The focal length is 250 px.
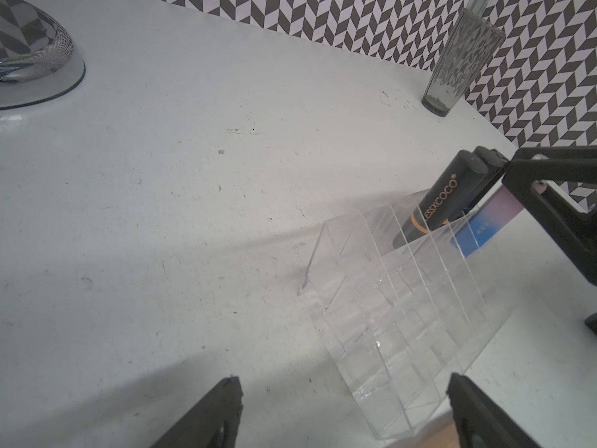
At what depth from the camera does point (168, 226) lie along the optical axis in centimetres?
19.5

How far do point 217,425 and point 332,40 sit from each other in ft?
2.103

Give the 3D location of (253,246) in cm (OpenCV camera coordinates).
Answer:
(-3.2, 1.7, 19.9)

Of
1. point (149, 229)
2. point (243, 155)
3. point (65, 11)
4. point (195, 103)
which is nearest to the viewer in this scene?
point (149, 229)

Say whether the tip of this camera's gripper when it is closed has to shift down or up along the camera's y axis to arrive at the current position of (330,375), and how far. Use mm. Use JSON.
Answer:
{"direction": "down", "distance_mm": 33}

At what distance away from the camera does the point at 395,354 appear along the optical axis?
0.166 m

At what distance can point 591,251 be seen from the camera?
0.119 metres

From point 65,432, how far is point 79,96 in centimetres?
24.9

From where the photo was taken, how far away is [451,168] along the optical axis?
0.155 metres

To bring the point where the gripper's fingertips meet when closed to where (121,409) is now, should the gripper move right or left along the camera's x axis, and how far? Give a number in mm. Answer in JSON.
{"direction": "left", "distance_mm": 97}

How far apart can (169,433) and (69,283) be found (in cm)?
13.2

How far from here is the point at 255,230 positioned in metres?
0.208

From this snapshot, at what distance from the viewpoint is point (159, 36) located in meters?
0.372

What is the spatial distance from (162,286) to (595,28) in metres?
0.784

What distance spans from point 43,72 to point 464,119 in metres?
0.661

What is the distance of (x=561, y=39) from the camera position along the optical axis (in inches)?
18.09

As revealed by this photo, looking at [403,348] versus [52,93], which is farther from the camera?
[52,93]

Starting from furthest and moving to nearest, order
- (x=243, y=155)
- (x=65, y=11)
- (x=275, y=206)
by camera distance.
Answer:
(x=65, y=11) > (x=243, y=155) > (x=275, y=206)

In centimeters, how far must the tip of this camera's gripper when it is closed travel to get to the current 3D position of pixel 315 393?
6.4

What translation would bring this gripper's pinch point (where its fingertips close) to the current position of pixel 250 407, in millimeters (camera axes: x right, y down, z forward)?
(-39, 36, 43)

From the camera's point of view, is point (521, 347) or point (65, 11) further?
point (65, 11)

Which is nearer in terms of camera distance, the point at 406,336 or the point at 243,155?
the point at 406,336

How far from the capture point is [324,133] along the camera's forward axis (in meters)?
0.329

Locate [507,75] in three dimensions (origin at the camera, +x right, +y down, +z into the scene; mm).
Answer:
(496, -333, 550)

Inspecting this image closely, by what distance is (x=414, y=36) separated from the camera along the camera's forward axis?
591mm

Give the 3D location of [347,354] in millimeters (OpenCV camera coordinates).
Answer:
(33, 82, 160)

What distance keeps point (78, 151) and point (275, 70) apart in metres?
0.283
